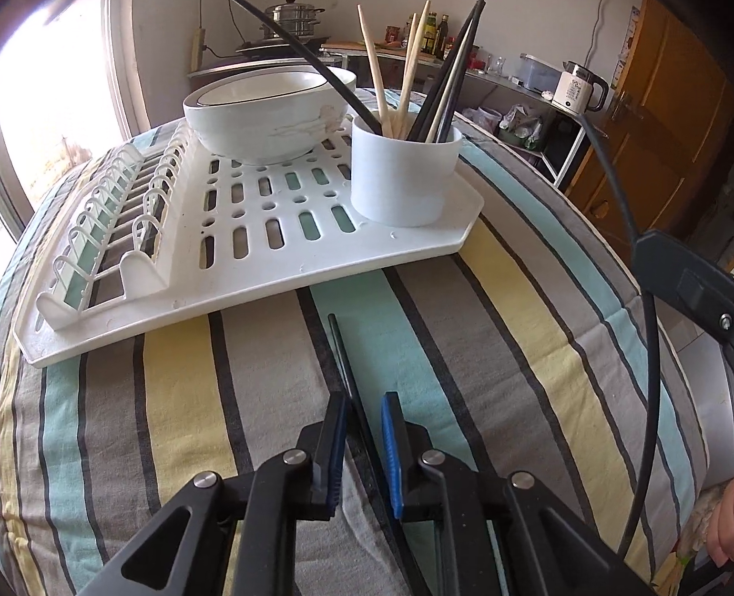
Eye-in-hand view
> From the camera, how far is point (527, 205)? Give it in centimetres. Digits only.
25.5
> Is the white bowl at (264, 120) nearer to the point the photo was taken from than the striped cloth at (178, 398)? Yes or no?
no
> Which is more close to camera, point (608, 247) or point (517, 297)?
point (517, 297)
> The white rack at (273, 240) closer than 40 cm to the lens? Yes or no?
yes
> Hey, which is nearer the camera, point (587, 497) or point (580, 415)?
point (587, 497)
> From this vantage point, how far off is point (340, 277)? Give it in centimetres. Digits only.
16.9
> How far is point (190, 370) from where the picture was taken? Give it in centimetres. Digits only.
12.7
